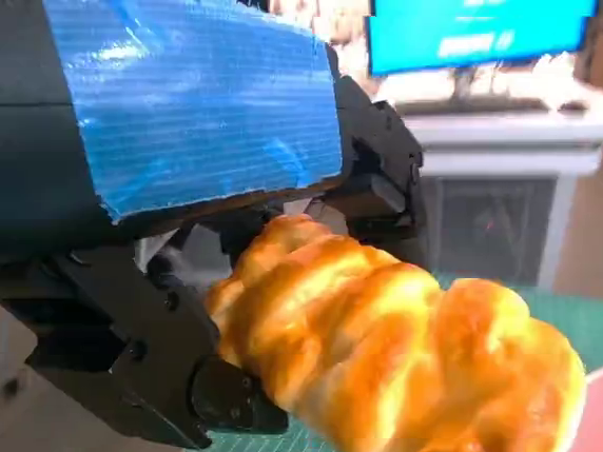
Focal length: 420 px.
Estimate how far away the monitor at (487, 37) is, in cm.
112.1
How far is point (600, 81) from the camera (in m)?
3.49
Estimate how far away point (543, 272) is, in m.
1.47
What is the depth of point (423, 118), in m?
1.17
